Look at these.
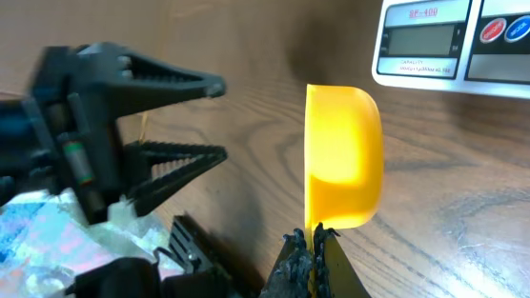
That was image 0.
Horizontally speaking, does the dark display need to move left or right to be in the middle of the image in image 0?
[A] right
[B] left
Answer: [B] left
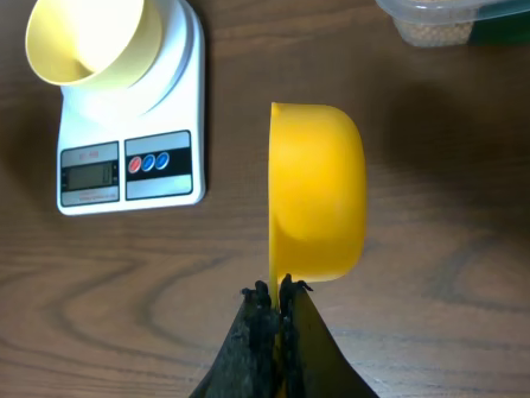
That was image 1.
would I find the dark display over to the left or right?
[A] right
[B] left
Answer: [B] left
